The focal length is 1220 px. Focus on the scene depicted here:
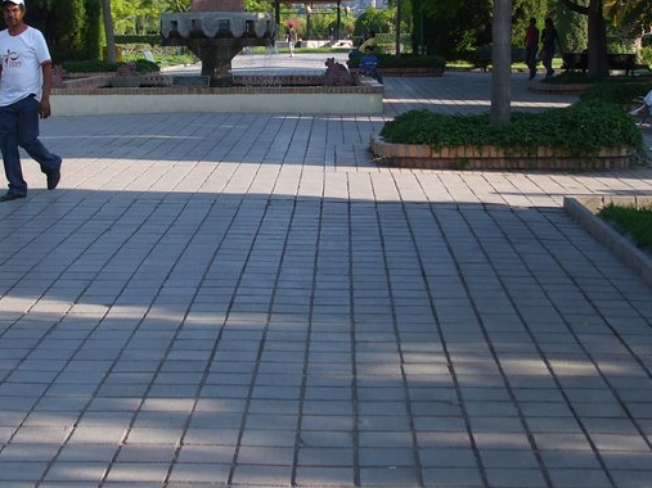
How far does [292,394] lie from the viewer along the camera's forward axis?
5.35 metres

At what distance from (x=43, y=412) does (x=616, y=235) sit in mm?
4906

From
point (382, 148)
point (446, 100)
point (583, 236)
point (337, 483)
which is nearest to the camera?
point (337, 483)

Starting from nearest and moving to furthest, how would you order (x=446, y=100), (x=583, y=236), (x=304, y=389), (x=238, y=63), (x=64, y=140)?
(x=304, y=389) < (x=583, y=236) < (x=64, y=140) < (x=446, y=100) < (x=238, y=63)

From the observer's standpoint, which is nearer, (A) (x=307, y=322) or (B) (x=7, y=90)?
(A) (x=307, y=322)

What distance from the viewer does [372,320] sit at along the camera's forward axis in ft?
21.9

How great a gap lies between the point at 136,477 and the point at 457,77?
3351 cm

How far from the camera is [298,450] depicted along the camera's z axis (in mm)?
4674

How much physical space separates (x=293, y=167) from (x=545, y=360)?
7679 millimetres

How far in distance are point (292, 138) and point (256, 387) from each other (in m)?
11.5

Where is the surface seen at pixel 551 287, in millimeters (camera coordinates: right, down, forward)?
(1365, 258, 7525)

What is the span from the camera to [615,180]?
1247 centimetres

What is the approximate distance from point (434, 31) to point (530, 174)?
35.8 metres

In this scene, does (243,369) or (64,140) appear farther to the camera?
(64,140)

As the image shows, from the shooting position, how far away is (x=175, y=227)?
9.45m

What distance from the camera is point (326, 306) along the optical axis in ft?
23.0

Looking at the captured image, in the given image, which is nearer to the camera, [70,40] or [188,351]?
[188,351]

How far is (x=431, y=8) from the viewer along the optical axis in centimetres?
3321

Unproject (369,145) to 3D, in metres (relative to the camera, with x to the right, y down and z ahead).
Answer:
(0.53, -1.19, 14.78)

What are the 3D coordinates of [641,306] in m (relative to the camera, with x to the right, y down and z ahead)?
(1.78, 0.35, 7.04)

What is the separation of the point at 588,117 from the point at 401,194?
314cm

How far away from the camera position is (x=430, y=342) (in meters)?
6.24

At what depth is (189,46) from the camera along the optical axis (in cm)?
2396
